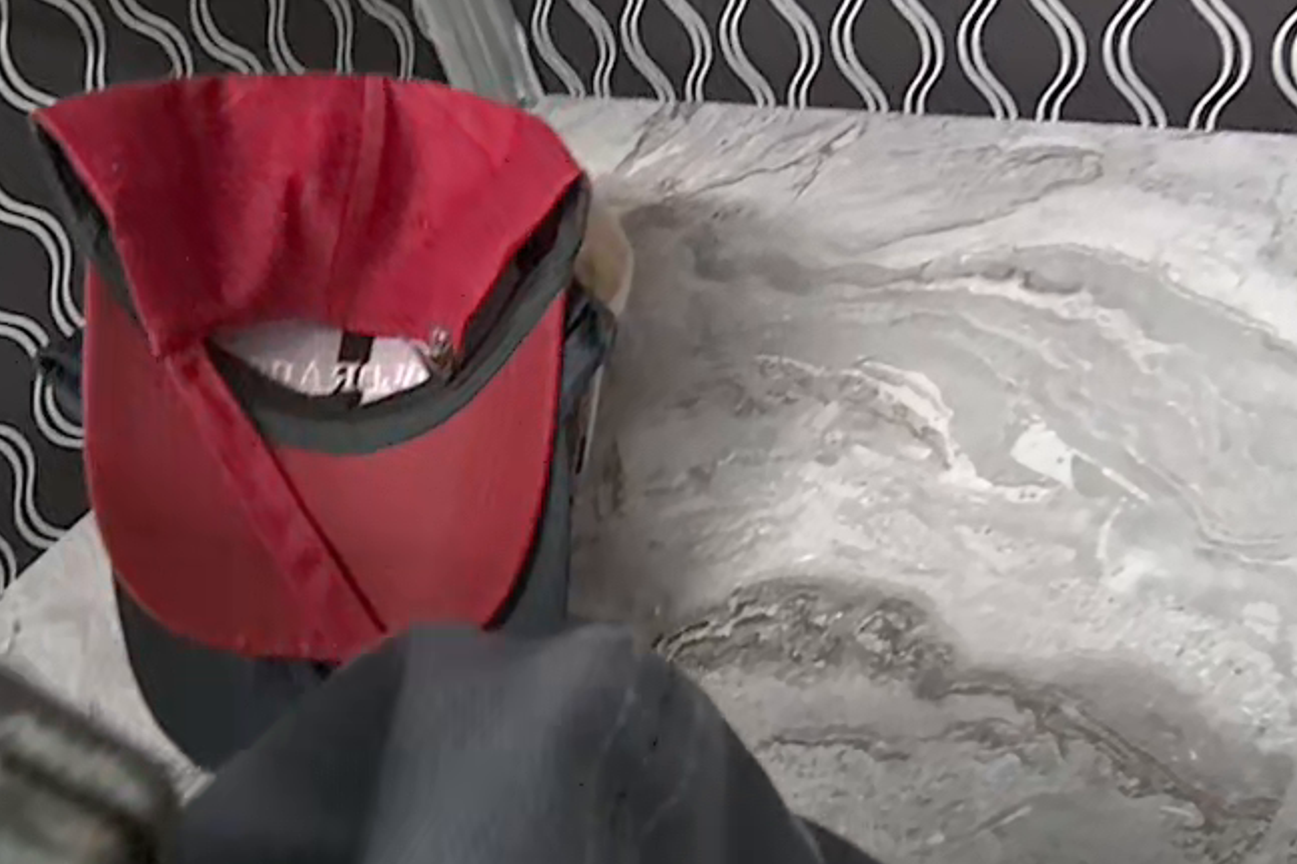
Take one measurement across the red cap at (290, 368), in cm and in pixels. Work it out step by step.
Physical size ~ 16.6 cm
Opposite edges: (85, 368), (558, 368)
Size in the image = 558 - 85 = 473 px
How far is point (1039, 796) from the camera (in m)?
0.424
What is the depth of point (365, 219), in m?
0.542
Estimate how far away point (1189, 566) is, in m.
0.472
